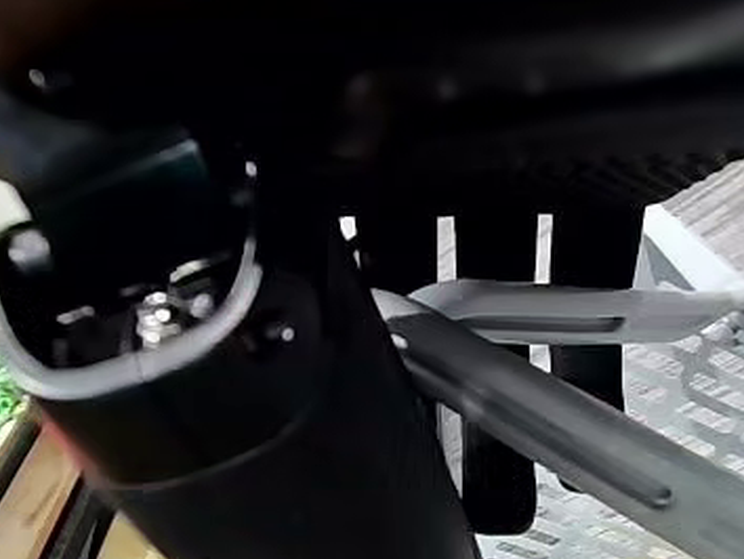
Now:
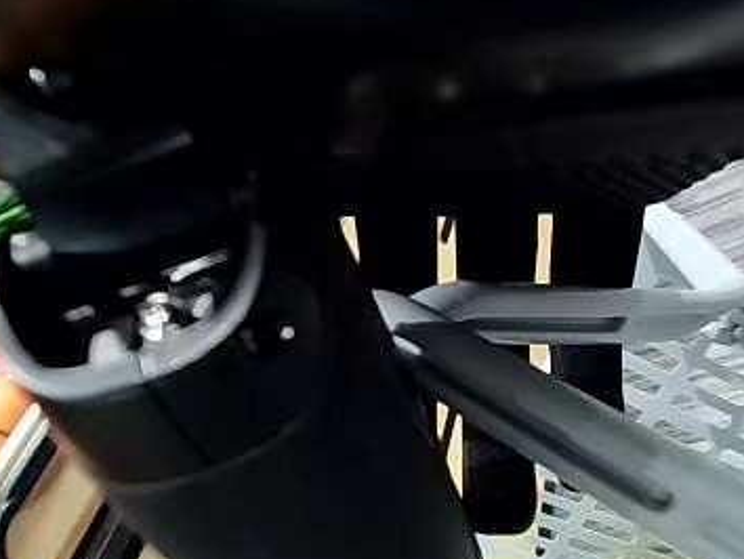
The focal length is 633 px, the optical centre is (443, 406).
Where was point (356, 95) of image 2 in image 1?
on the gripper
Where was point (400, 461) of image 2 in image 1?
on the gripper
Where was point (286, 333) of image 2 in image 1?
on the gripper
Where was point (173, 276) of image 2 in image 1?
on the gripper
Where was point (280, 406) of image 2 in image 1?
on the gripper
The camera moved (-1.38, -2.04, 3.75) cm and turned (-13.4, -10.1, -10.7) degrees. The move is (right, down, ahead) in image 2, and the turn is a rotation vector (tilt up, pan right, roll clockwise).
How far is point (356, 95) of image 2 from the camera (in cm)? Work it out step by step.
Match in image 1: it moves with the camera, so can't triangulate
Depth by eye ≈ 4.9 cm
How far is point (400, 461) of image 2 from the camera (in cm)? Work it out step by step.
Match in image 1: it moves with the camera, so can't triangulate
Depth by eye ≈ 6.2 cm
